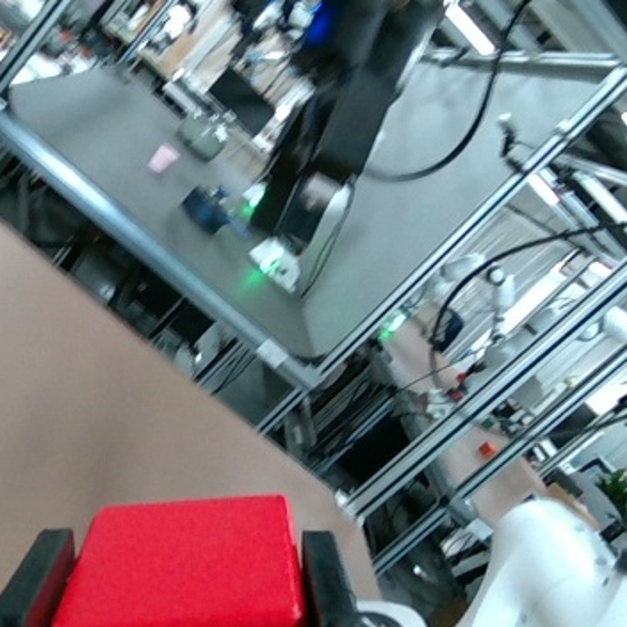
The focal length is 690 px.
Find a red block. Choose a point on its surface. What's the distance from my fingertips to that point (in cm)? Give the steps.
Where the fingertips would meet: at (184, 566), depth ≈ 16.4 cm
Red block: at (177, 594), depth ≈ 13.6 cm
Forward = object depth − fingertip depth = 13.6 − 16.4 = -2.8 cm
Right of the fingertips ≈ 0.0 cm
Down from the fingertips ≈ -0.5 cm
Distance = √(forward² + right² + down²) = √((-2.8)² + 0.0² + (-0.5)²) = 2.8 cm
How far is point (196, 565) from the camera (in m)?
0.145
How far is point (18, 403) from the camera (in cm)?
88.0
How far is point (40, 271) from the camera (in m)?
1.217
